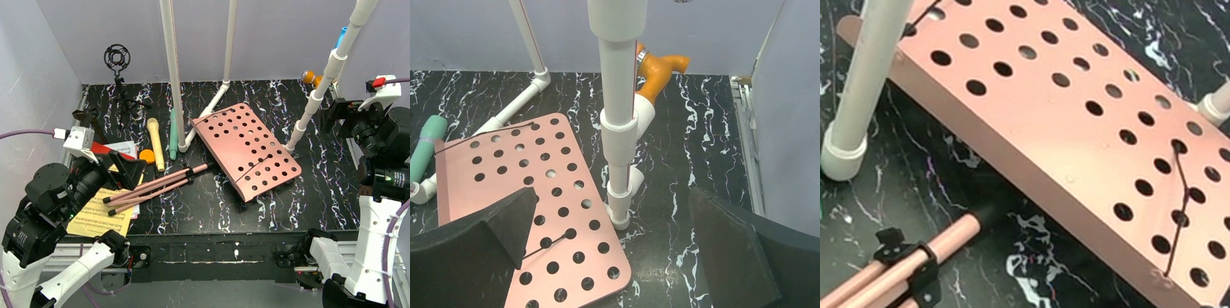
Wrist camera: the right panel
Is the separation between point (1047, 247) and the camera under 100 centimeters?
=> yes
